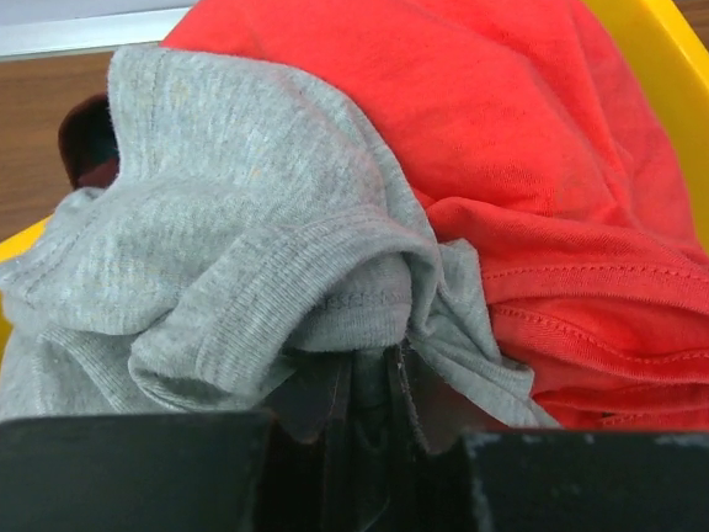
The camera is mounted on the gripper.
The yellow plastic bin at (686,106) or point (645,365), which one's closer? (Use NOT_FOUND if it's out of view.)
point (645,365)
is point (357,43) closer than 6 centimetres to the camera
no
